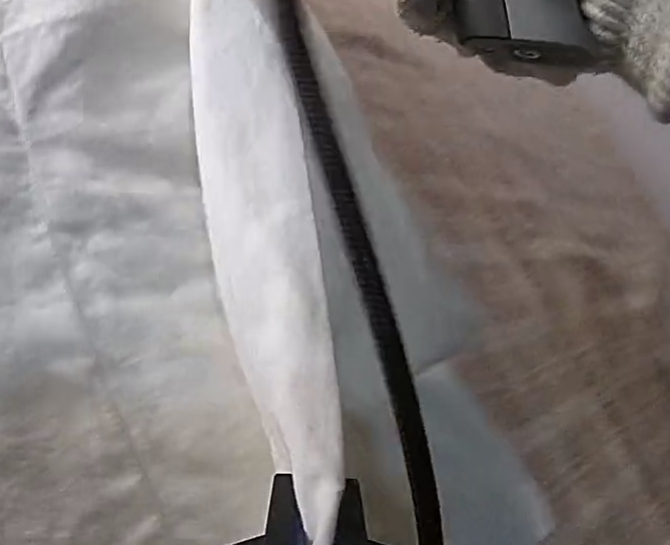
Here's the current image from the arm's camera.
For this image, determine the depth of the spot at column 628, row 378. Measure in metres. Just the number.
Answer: 0.292
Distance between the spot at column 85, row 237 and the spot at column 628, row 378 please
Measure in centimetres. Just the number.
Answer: 26.5
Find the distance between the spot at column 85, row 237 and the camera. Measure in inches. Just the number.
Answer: 6.0
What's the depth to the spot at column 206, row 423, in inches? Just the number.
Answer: 5.7
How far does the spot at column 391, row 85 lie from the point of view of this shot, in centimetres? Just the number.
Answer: 33.5
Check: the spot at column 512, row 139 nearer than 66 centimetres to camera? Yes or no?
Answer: Yes
